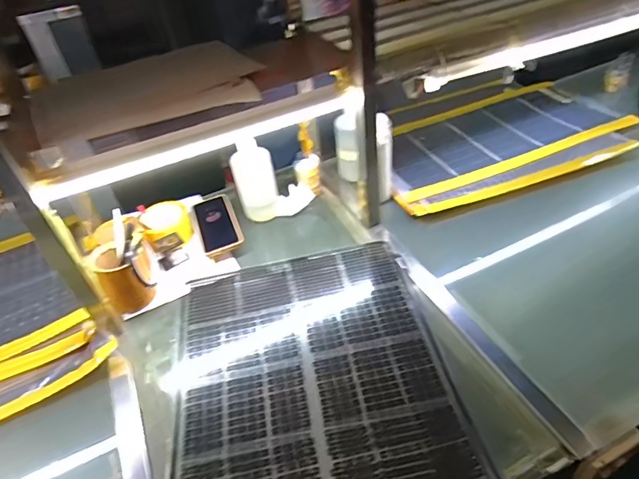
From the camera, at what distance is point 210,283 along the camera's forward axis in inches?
32.52

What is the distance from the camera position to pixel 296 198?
0.932 meters

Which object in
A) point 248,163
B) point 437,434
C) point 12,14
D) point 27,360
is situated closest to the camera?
point 437,434

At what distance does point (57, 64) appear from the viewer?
1522 millimetres

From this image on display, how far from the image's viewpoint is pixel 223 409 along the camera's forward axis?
0.622 meters

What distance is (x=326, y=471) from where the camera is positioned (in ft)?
1.793

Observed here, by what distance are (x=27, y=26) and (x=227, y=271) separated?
4.048 feet

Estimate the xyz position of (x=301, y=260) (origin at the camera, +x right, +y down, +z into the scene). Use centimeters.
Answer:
(-3.5, 4.0, 83.8)

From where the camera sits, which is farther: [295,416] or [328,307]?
[328,307]

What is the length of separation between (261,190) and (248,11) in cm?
71.9

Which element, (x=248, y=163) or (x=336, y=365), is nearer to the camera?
(x=336, y=365)

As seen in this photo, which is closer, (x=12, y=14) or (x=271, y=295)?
(x=271, y=295)

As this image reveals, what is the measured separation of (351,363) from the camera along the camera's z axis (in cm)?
65.7

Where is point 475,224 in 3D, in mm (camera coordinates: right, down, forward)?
(407, -40, 1160)

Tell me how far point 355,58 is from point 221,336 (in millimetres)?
493

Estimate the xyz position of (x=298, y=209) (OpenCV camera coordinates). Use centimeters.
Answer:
(-4.4, -6.5, 94.7)

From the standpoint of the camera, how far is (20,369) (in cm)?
70.1

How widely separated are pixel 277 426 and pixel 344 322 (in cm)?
19.2

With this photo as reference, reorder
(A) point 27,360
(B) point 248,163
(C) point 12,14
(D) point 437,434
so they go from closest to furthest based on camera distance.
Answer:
(D) point 437,434 < (A) point 27,360 < (B) point 248,163 < (C) point 12,14

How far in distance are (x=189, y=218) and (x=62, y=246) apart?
320 millimetres

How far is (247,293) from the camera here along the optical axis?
2.576ft

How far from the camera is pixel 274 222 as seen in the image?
947 millimetres

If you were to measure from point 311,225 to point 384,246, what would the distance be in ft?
0.627
